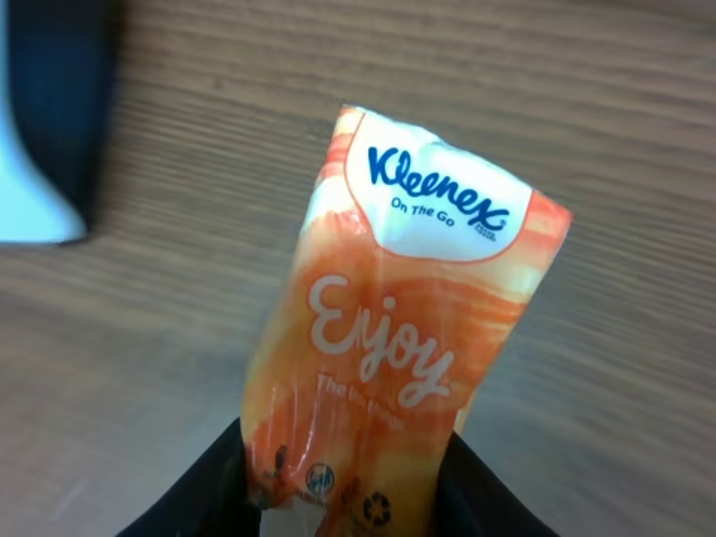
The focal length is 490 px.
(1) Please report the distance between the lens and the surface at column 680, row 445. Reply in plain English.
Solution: I'd estimate 5.7 inches.
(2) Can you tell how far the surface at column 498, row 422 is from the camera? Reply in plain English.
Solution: The camera is 5.7 inches from the surface at column 498, row 422.
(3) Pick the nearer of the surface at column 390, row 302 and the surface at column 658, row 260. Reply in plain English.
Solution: The surface at column 390, row 302, it seems.
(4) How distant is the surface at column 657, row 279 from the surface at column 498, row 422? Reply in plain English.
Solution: Straight line: 2.8 inches.
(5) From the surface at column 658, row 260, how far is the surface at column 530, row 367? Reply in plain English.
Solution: approx 2.2 inches
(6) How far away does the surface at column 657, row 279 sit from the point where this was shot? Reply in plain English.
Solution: 6.2 inches, roughly.
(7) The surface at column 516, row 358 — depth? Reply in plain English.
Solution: I'd say 5.9 inches.
